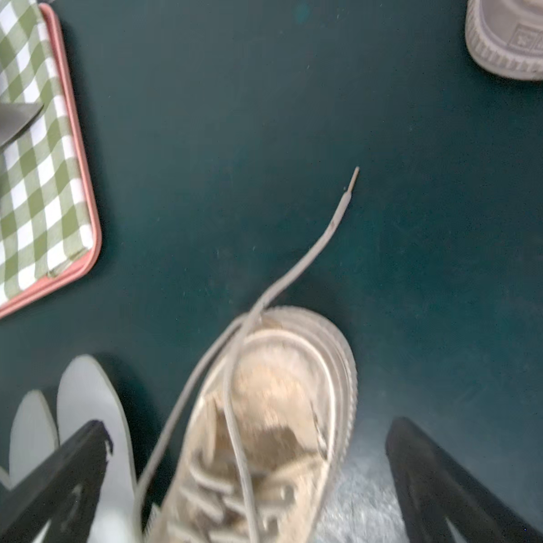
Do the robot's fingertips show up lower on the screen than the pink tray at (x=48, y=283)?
yes

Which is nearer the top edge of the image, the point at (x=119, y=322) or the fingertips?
the point at (x=119, y=322)

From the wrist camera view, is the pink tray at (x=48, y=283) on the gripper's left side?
yes

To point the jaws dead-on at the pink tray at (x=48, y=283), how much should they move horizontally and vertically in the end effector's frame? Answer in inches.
left: 7.6 inches; down: 2.5 inches

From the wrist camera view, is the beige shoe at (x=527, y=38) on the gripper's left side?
no

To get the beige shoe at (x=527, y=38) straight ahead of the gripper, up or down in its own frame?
up

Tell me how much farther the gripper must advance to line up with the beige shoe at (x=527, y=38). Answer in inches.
4.9 inches

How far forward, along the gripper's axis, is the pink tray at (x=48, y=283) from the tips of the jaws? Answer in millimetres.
202 millimetres

